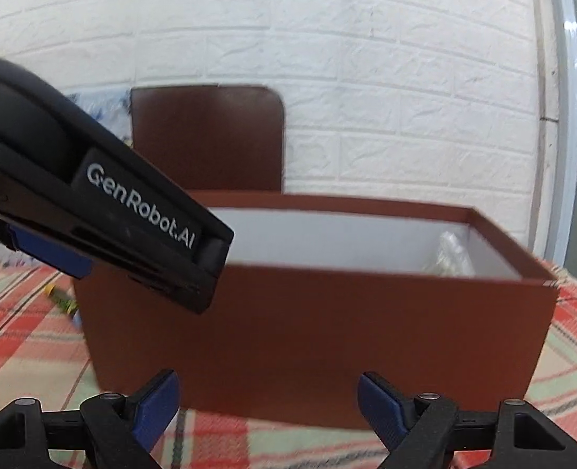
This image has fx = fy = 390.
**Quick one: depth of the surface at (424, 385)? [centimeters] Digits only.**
17.1

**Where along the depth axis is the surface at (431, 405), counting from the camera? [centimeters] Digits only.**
8.4

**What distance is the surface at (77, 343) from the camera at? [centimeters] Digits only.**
28.6

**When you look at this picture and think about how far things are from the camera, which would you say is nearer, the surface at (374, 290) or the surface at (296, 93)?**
surface at (374, 290)

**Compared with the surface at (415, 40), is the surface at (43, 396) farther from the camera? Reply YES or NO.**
NO

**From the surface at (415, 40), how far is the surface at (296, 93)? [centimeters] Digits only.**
20.3

